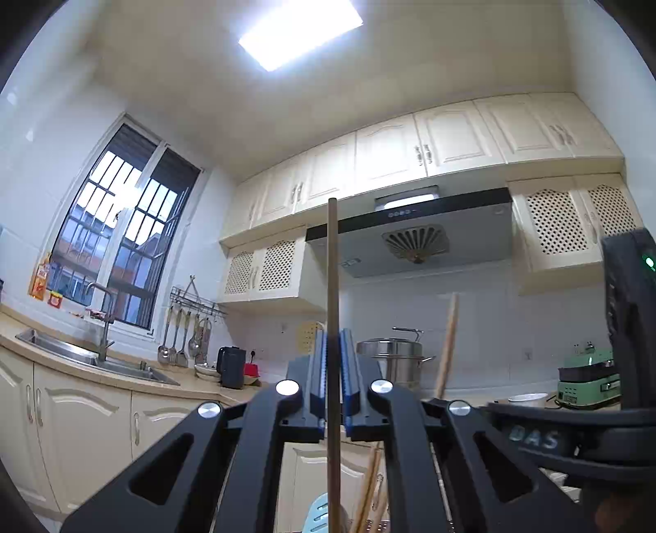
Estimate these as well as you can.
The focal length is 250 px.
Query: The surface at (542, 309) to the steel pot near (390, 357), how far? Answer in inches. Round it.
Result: Approximately 30 inches.
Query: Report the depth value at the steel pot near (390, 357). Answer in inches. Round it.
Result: Approximately 34 inches.
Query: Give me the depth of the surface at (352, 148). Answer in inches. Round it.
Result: Approximately 50 inches.
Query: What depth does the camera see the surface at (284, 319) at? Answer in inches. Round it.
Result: Approximately 65 inches.
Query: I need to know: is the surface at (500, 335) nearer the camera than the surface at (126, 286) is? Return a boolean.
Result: True
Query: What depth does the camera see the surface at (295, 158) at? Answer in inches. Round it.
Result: Approximately 61 inches.
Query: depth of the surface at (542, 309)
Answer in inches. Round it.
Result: Approximately 33 inches.
